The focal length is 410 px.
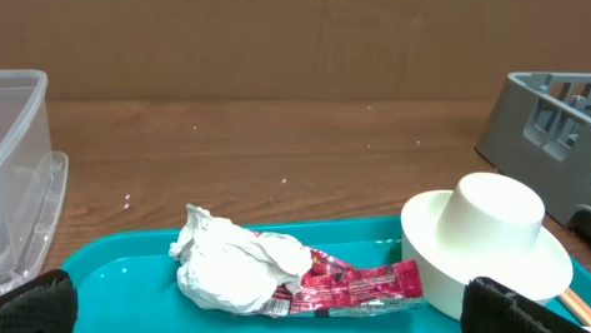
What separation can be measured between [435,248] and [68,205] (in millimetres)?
321

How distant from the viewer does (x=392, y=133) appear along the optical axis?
567mm

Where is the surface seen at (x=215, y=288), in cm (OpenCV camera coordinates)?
(-5.3, 7.9, 26.5)

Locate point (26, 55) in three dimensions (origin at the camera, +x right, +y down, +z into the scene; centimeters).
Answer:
(-36.2, -14.9, 51.7)

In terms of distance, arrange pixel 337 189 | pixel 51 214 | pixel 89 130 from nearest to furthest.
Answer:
pixel 51 214
pixel 337 189
pixel 89 130

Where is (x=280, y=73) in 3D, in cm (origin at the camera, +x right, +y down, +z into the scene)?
(-2.3, -14.0, 60.5)

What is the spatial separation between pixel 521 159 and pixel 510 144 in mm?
24

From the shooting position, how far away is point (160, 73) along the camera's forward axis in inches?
22.35

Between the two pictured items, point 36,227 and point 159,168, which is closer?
point 36,227

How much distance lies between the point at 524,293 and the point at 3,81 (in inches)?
18.06

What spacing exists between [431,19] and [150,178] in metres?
0.468

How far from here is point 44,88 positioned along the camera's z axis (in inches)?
13.39

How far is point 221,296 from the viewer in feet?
0.864

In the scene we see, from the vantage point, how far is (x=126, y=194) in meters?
0.391

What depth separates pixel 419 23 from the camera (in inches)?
24.06

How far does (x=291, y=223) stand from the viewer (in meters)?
0.356

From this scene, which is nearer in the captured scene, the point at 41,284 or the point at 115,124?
the point at 41,284

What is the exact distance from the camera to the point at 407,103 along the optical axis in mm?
662

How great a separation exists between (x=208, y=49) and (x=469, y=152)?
1.250 ft

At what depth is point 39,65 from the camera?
52.7cm

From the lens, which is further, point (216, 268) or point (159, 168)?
point (159, 168)

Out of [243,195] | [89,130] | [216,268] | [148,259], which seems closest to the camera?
[216,268]

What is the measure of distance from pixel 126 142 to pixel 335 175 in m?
0.251
